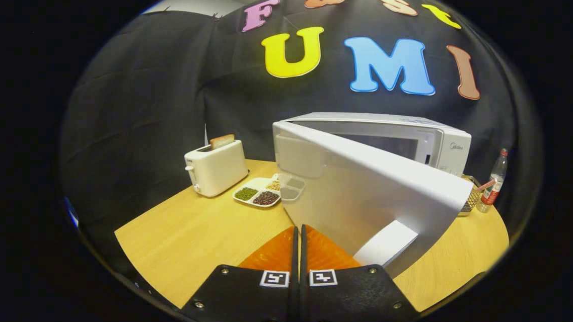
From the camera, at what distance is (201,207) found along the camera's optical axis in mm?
463

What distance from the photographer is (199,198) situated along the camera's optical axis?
516 millimetres

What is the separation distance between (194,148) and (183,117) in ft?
0.734

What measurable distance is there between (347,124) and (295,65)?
1.760 feet

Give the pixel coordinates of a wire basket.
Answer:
[470, 198]

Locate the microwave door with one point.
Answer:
(371,196)

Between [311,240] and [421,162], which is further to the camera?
[421,162]

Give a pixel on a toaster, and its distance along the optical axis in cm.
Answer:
(217, 168), 50.9 cm

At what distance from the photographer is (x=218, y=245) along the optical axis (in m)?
0.306

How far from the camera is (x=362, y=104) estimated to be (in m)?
0.569

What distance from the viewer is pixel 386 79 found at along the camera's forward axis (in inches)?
18.66

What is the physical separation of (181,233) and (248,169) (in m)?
0.460

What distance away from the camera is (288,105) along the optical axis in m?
0.700

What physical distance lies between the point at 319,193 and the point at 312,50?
70.2 centimetres

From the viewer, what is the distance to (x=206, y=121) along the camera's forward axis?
0.924 m

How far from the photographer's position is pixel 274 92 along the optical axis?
2.296 feet

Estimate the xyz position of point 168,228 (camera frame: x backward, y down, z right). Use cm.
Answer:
(-34.7, 22.0, -34.7)

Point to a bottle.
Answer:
[490, 196]

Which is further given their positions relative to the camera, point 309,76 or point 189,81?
point 189,81

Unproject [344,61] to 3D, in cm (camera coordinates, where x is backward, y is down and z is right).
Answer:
(-52.2, -46.9, 22.5)

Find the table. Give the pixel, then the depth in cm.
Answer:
(195, 237), 32.8 cm

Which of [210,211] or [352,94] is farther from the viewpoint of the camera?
[352,94]
